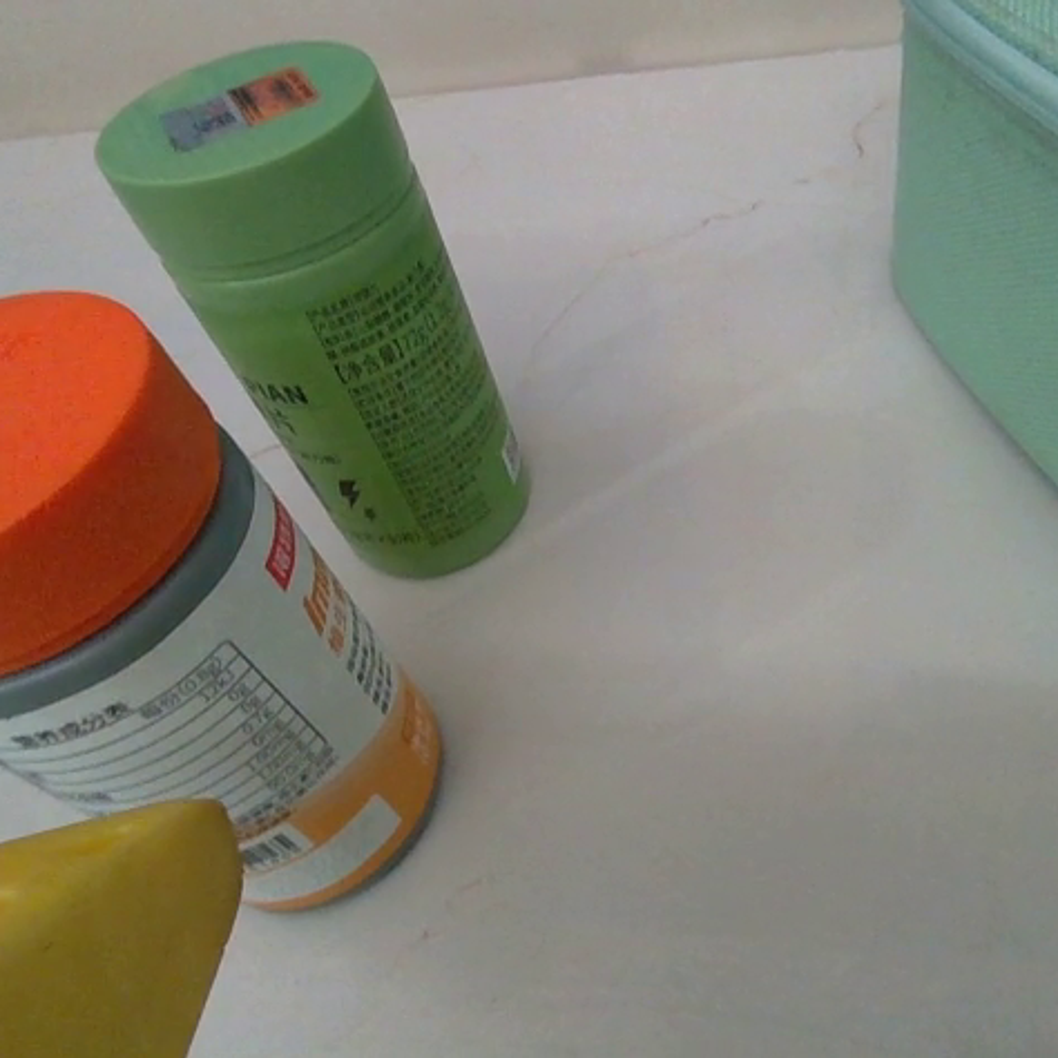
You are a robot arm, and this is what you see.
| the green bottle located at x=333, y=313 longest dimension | 0.115 meters |
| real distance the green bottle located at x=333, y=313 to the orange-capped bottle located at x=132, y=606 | 0.070 meters |
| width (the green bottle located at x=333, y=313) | 0.047 meters |
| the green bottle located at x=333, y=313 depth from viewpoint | 0.156 meters |
